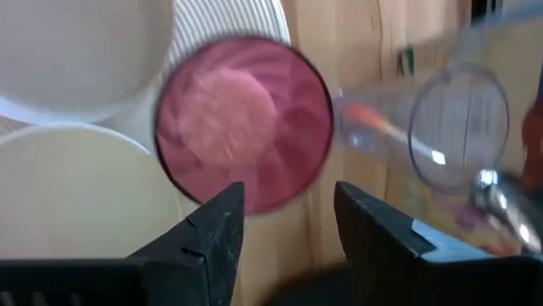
In this image, the depth of the spot at column 407, row 112 is roughly 19.6 cm.
In this image, the depth of the spot at column 144, row 69 is roughly 27.1 cm.
In this image, the depth of the spot at column 107, row 16 is roughly 25.6 cm.
In this image, the depth of the spot at column 131, row 234 is roughly 29.0 cm.
In this image, the depth of the spot at column 49, row 166 is roughly 26.1 cm.
